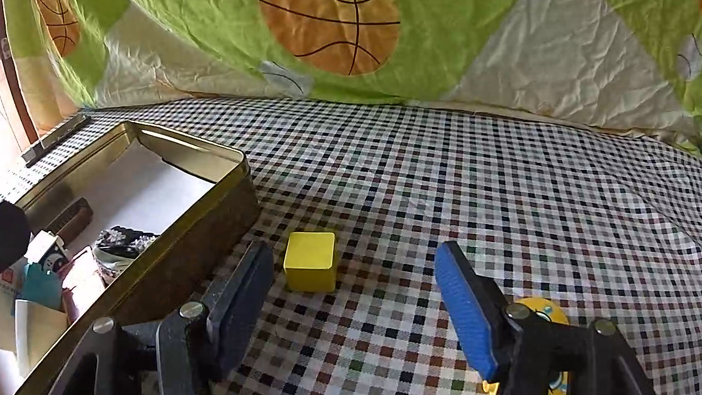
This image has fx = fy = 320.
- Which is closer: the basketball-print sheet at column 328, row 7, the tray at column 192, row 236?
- the tray
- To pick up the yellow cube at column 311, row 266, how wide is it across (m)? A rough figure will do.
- 0.03 meters
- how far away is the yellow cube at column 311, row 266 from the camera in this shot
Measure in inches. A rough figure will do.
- 7 inches
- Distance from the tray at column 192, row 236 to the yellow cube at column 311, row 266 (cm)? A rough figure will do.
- 7 centimeters
